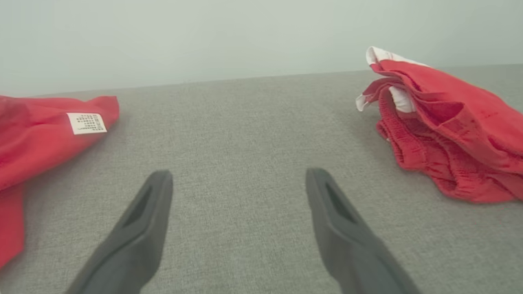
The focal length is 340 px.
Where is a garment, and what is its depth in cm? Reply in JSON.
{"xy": [494, 159], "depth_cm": 23.9}
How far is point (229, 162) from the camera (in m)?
0.296
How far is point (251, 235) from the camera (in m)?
0.237
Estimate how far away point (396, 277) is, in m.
0.067
